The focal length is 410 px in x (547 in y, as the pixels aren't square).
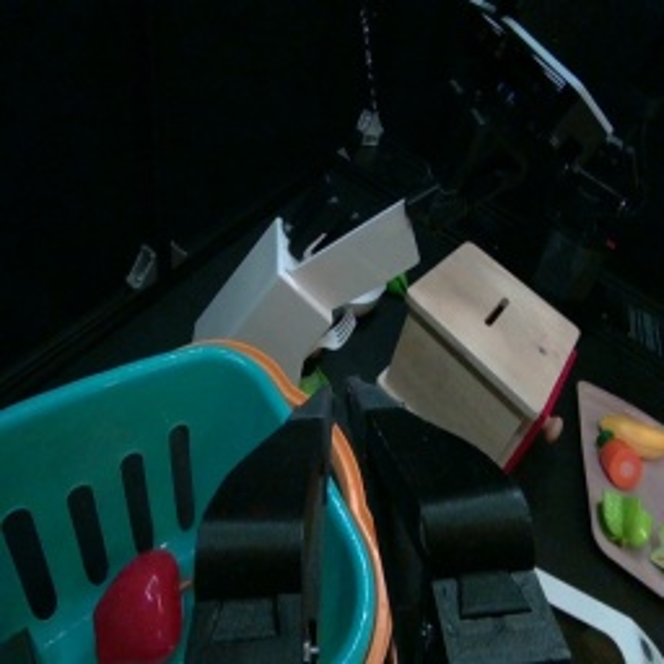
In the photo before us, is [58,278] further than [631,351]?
No

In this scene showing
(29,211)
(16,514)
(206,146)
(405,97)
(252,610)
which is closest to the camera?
(252,610)

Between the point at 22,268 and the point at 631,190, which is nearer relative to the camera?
the point at 22,268

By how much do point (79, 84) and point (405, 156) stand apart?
85.2 centimetres

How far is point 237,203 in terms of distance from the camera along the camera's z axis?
69.4cm

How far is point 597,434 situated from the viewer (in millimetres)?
607

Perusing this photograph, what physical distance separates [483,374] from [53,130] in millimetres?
449

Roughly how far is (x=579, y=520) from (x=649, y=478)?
16.3cm

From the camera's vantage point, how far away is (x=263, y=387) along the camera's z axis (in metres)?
0.292

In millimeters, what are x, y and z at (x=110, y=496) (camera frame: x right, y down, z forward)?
(-156, 85, 281)

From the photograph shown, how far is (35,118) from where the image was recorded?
0.351 m

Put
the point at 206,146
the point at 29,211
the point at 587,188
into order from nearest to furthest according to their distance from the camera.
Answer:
1. the point at 29,211
2. the point at 206,146
3. the point at 587,188

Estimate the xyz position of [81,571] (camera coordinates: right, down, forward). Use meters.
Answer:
(-0.179, 0.126, 0.286)

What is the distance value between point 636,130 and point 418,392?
0.729 meters

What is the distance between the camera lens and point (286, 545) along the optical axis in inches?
2.75

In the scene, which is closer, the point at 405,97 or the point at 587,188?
the point at 587,188

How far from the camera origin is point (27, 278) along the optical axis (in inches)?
15.55

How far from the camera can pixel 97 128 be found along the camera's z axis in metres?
0.407

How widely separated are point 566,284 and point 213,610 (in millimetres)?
902

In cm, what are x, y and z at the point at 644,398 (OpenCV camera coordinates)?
(55.5, 8.5, 71.8)

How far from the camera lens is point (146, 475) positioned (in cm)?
29.5

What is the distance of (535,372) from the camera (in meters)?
0.433

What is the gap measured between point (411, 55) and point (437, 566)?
109.9 centimetres
